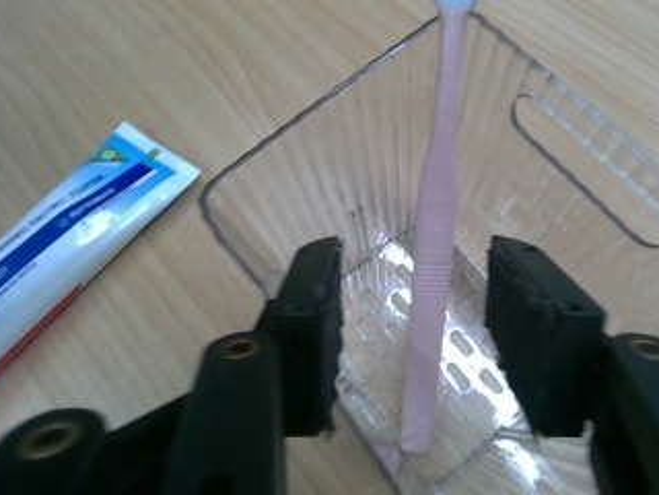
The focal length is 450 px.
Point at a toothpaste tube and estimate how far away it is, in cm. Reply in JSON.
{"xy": [21, 283], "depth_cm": 19.1}
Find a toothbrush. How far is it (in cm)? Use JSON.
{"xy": [433, 207], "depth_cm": 13.6}
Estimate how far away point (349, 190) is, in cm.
16.1
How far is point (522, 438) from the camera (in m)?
0.184
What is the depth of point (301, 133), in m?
0.121
